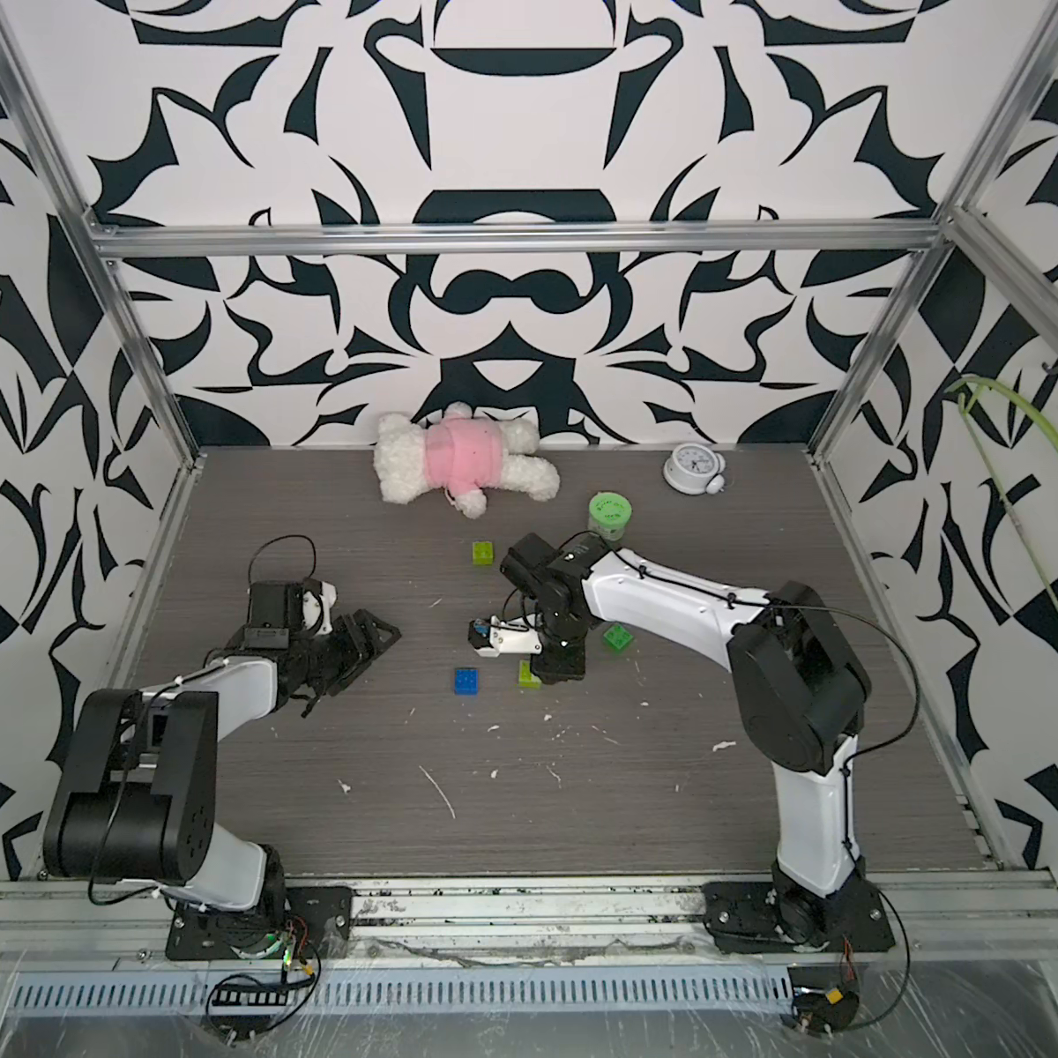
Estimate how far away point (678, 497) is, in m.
1.158
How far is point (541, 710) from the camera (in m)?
0.920
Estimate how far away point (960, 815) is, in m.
0.838
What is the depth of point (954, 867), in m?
0.796
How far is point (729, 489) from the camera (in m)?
1.156
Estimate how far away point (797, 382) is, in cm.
118.4
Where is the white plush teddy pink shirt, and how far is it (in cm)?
(465, 457), 109.6 cm
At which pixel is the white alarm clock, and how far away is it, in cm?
(689, 467), 115.9 cm
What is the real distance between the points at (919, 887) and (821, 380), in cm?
77.7
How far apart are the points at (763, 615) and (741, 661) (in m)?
0.055
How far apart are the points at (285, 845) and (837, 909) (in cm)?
60.8
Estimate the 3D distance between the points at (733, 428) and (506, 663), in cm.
65.8
